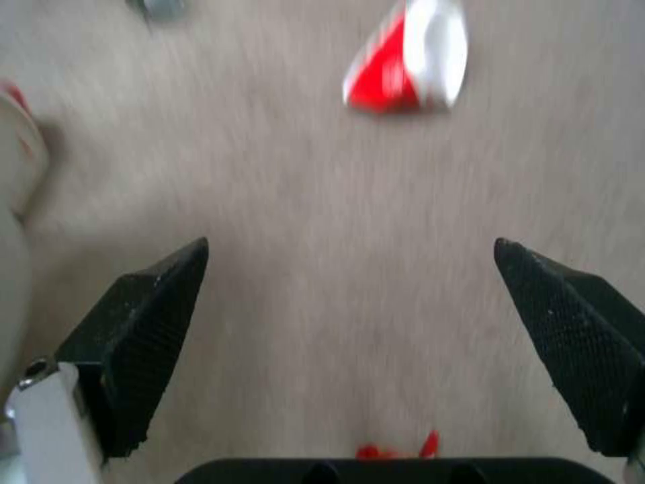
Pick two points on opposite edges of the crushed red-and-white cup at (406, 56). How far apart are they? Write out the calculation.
Actual size ≈ 10.0 cm
Opposite edges: (356, 56), (467, 56)
Apparent size = 467 - 356 = 111 px
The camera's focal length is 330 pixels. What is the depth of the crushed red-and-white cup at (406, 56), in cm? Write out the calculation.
Depth = focal length * actual size / apparent size = 330 * 10.0 / 111 = 29.7 cm
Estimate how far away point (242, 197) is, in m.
0.260
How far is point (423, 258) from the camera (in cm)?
22.8
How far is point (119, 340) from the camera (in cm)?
7.4
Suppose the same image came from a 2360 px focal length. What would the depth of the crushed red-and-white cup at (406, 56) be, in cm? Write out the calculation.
Depth = focal length * actual size / apparent size = 2360 * 10.0 / 111 = 212.6 cm
